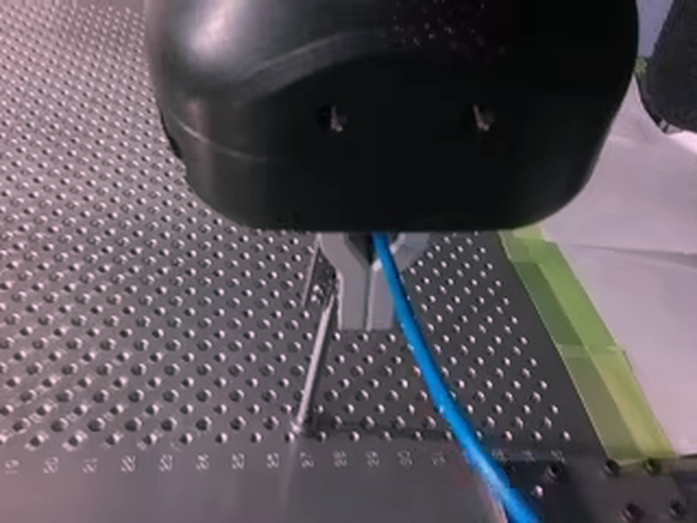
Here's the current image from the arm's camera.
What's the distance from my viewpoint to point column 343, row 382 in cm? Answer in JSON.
{"value_cm": 43.1}
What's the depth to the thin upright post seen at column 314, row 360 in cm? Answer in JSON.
{"value_cm": 35.9}
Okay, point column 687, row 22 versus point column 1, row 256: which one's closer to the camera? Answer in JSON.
{"value": "point column 1, row 256"}
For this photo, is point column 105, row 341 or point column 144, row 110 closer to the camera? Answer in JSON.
{"value": "point column 105, row 341"}
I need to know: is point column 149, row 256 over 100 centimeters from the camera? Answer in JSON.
{"value": false}
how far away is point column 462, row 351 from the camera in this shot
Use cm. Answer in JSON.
{"value_cm": 47.4}
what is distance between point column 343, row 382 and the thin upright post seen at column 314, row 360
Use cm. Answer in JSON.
{"value_cm": 7.8}
